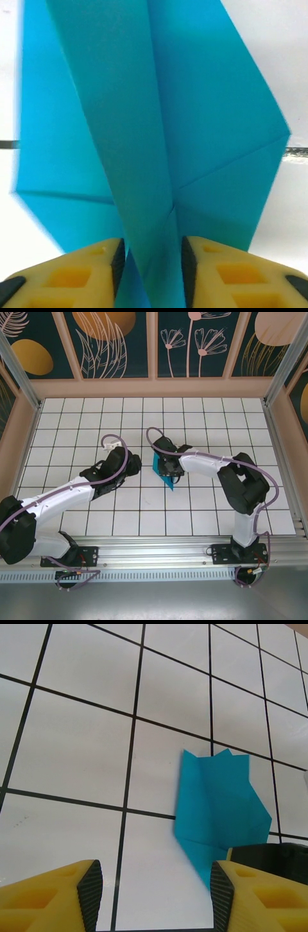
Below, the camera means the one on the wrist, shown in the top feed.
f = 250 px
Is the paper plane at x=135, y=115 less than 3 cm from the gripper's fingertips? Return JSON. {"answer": false}
